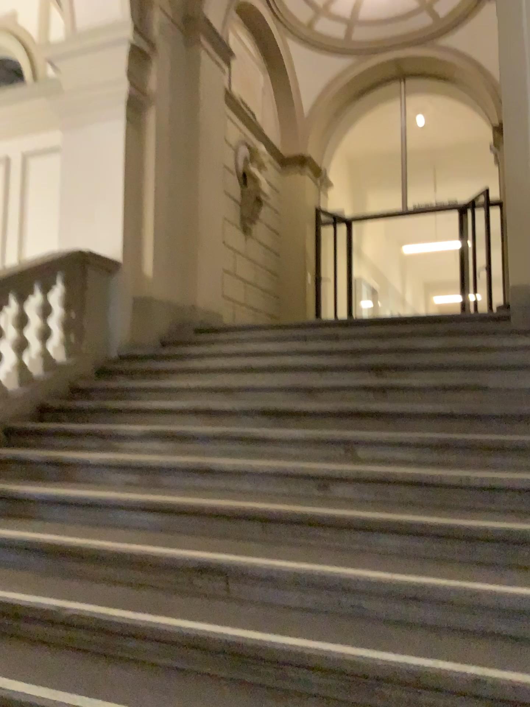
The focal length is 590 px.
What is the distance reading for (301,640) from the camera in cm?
185

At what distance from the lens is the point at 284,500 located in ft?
8.98

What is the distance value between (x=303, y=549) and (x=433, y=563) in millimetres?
505

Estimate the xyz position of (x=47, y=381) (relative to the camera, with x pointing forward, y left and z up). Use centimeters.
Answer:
(442, 164, -22)

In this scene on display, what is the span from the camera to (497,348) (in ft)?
12.8

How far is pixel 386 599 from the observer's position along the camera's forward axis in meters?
2.05

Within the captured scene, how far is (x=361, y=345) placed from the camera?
4.34 meters

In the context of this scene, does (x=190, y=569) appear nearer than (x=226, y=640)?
No

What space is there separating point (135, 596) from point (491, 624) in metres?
1.25

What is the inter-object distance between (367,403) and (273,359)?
1.08 m

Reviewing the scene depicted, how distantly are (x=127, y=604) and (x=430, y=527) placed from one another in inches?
47.6

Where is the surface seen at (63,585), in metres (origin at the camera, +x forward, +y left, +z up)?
(2.33, 0.80, -0.92)

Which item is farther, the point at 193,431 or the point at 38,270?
the point at 38,270

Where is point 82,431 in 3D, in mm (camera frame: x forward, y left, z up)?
(3684, 1140, -493)

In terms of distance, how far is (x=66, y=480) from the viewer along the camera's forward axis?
10.4ft

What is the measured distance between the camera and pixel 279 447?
10.7ft

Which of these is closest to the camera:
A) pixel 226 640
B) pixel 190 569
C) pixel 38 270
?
pixel 226 640

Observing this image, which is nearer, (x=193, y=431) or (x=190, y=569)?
(x=190, y=569)

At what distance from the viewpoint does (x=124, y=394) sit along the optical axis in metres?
4.23

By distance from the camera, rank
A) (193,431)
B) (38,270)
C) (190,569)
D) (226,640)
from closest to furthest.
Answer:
(226,640) → (190,569) → (193,431) → (38,270)

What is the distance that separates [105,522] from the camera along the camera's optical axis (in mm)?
2760

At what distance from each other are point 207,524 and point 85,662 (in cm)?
79

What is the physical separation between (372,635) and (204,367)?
2.90 metres
